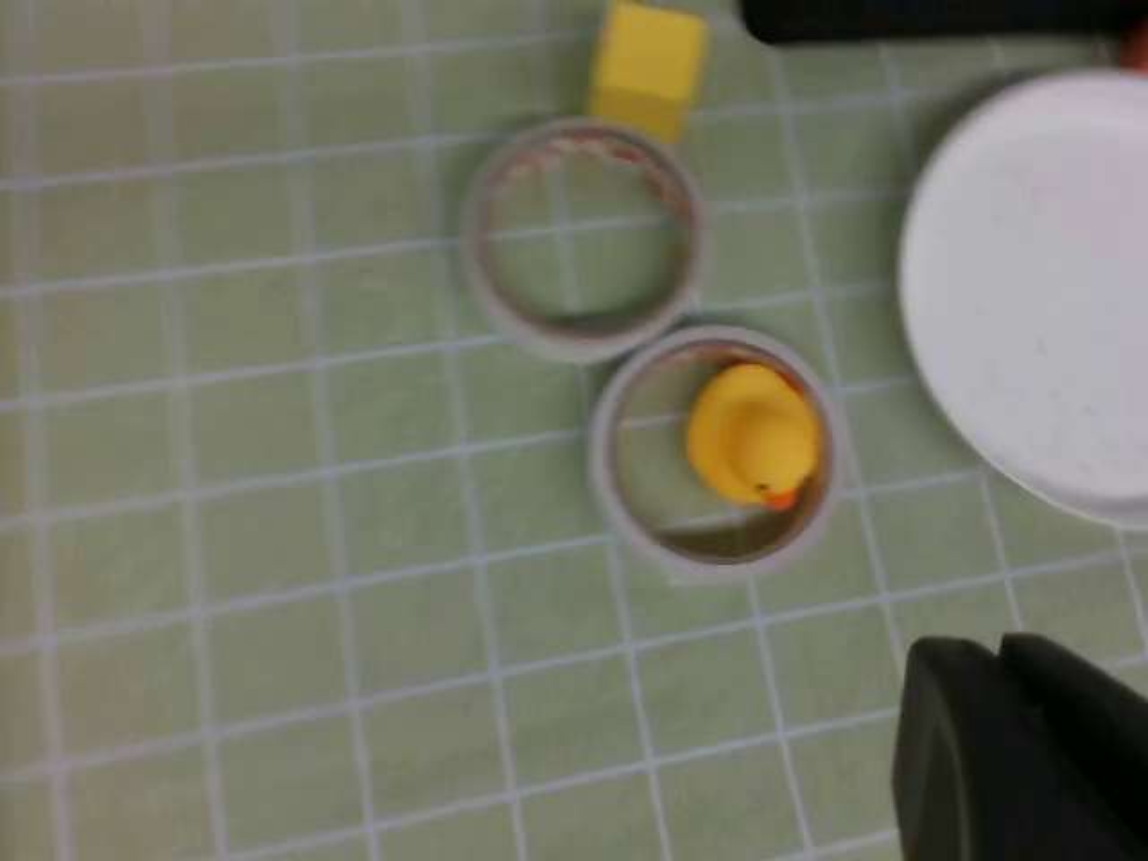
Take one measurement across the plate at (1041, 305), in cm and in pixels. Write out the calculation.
True span ≈ 17.1 cm
Edge pixels: (1023, 85), (1023, 487)
Span in the image = 487 - 85 = 402 px
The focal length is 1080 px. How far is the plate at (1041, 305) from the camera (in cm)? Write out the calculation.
Distance from the camera = focal length · true span / span in the image = 1080 · 17.1 / 402 = 45.9 cm
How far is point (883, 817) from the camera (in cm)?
38.2
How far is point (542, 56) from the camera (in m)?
0.441
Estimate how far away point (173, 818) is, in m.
0.363
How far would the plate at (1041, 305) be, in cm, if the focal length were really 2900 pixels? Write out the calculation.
Distance from the camera = focal length · true span / span in the image = 2900 · 17.1 / 402 = 123.4 cm
